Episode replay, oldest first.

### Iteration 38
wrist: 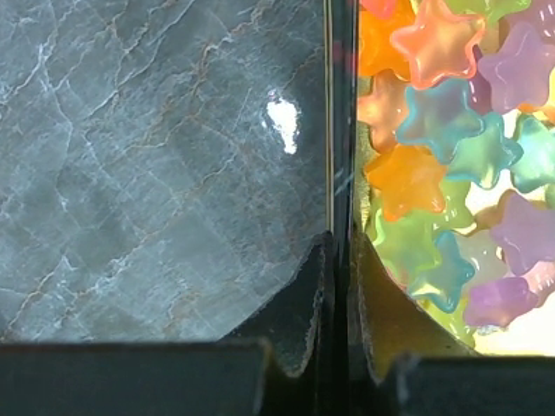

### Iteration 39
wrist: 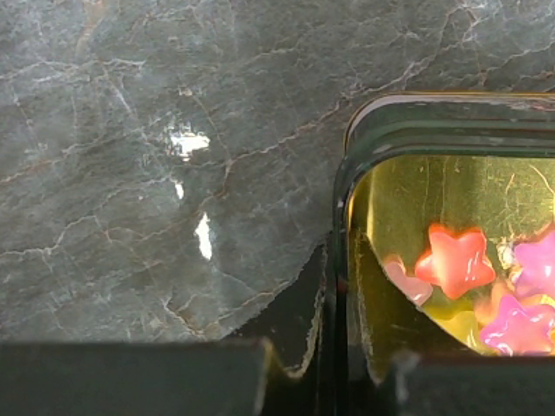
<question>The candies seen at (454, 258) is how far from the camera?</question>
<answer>around 16.1 cm</answer>
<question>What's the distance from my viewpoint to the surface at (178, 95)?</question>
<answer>around 16.6 cm</answer>
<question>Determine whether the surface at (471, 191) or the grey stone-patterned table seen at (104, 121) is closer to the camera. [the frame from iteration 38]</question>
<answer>the surface at (471, 191)</answer>
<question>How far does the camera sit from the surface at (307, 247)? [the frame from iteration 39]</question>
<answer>around 17.7 cm</answer>
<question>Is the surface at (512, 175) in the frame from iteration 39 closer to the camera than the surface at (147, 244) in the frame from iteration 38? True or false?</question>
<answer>true</answer>
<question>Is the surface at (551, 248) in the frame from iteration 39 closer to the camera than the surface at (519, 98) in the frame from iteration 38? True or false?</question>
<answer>false</answer>
